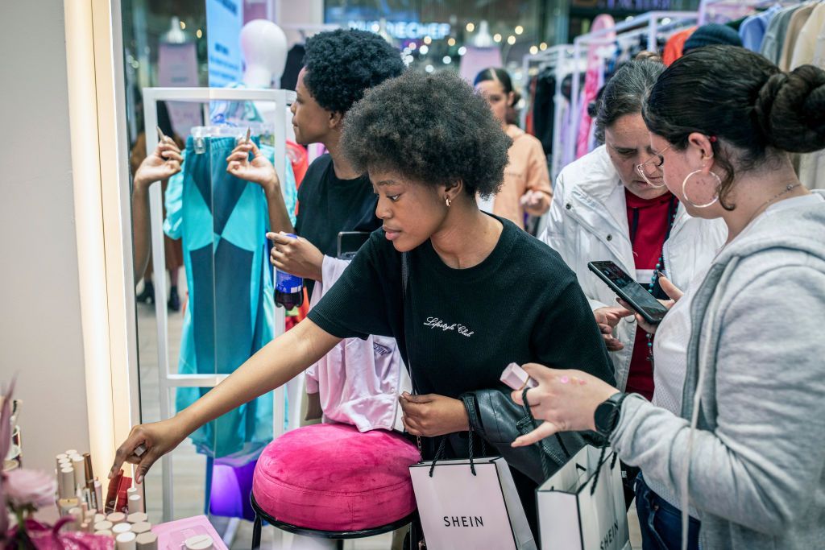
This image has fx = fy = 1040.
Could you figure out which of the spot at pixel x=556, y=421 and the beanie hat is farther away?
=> beanie hat
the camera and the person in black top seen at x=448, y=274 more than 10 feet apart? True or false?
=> false
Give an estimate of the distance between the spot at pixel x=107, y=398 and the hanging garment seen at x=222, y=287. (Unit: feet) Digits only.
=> 2.0
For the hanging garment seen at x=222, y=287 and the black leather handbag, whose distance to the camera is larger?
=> hanging garment
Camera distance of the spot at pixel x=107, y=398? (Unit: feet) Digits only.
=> 7.0
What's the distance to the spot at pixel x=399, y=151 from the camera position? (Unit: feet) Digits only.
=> 6.7
